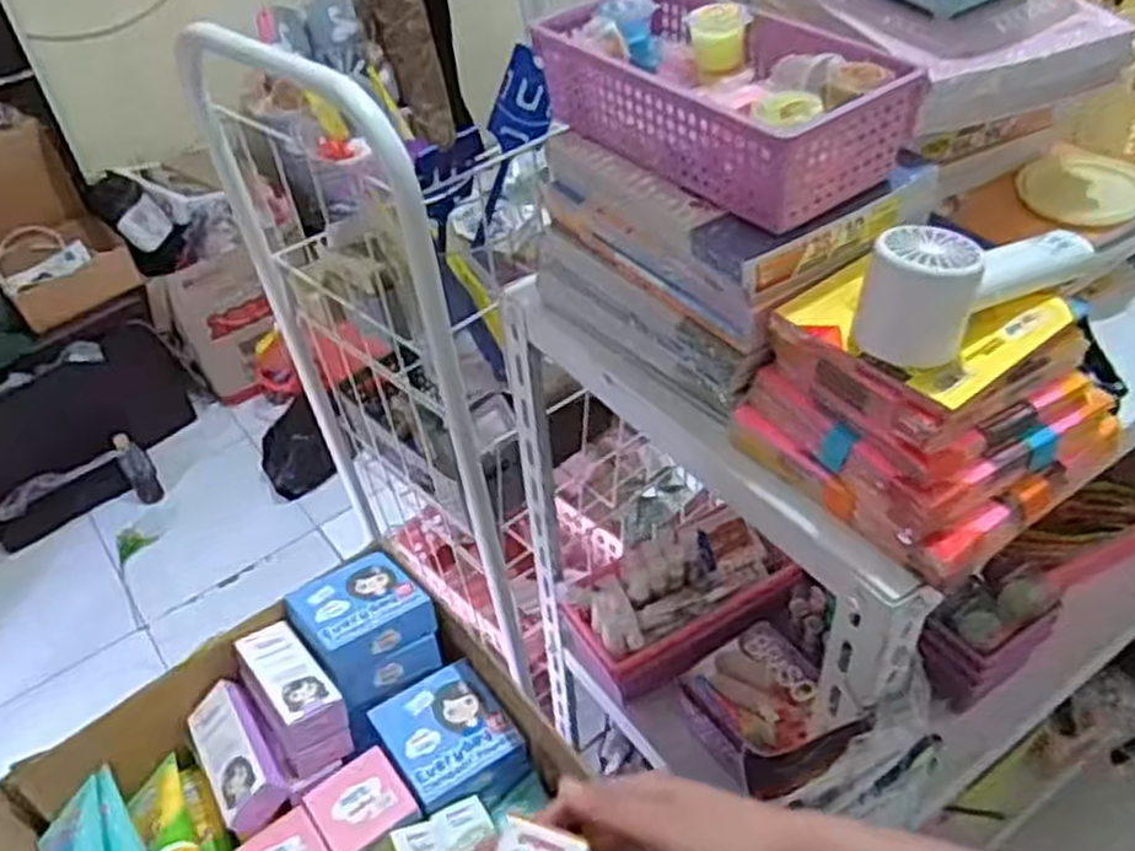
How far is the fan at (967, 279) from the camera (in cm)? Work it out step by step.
Edges: (866, 261), (1082, 271)
Real size ≈ 11.7 cm
Size in the image = sqrt((1082 - 866)^2 + (271 - 261)^2) = 216 px
Focal length ≈ 950 px
Depth = focal length * real size / size in the image = 950 * 11.7 / 216 = 51.5 cm
